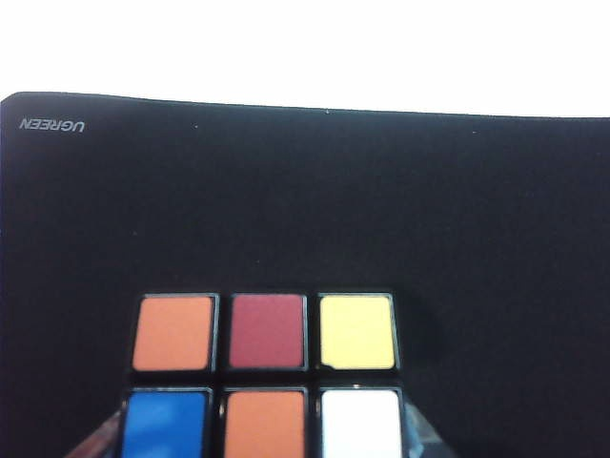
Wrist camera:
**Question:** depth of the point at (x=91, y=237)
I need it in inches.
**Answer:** 7.6 inches

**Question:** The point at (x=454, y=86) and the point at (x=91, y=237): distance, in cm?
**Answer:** 18.3 centimeters

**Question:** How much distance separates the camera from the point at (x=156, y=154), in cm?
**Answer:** 20.9 centimeters

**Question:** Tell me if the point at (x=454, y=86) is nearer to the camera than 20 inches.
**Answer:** yep

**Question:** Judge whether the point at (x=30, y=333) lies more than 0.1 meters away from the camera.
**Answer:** yep

